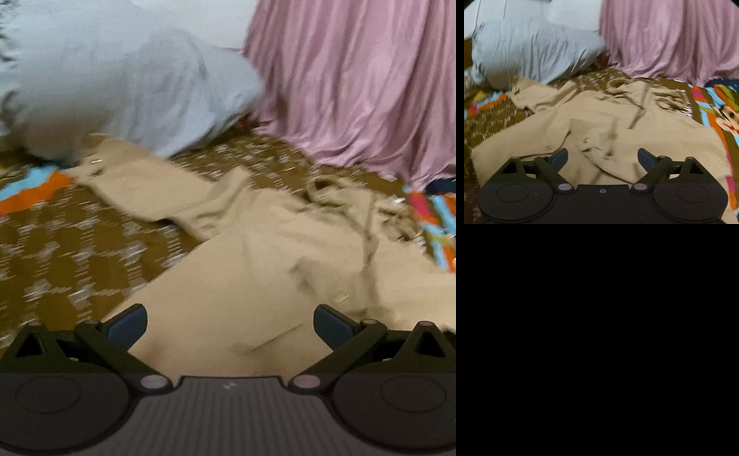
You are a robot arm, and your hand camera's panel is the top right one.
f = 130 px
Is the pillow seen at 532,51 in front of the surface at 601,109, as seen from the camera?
no
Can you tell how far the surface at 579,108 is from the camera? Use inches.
~16.6 in
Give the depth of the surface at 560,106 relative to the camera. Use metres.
~0.429 m
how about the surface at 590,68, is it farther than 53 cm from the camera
yes
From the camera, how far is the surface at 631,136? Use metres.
~0.302 m
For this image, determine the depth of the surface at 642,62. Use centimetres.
~84.5 cm
